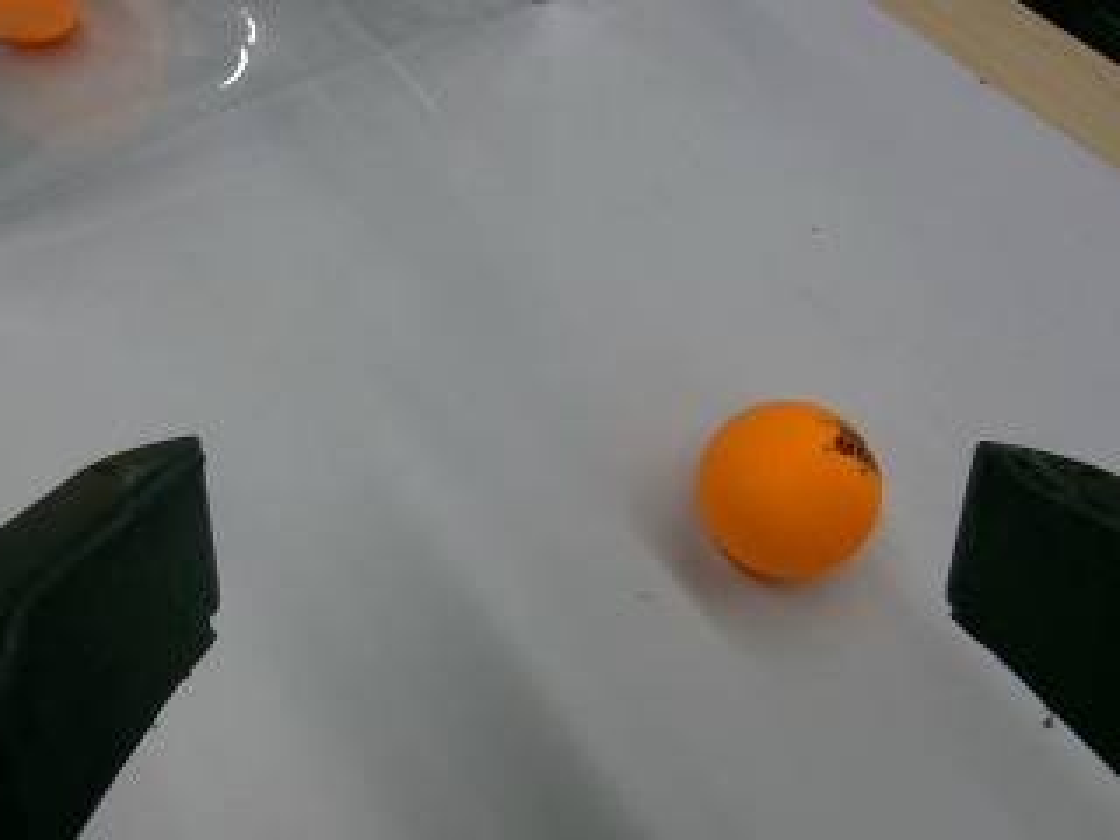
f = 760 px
The range from the camera to the orange ball is 15.5 centimetres.
To grasp the orange ball, the gripper must open about 3.9 centimetres.
